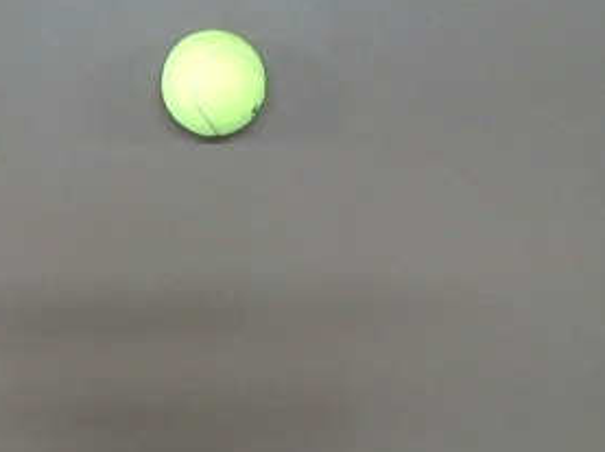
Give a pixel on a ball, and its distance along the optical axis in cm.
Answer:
(212,84), 52.4 cm
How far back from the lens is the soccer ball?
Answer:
I can't spot any soccer ball.
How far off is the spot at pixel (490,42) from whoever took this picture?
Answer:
The estimated depth of the spot at pixel (490,42) from the camera is 59.4 cm.
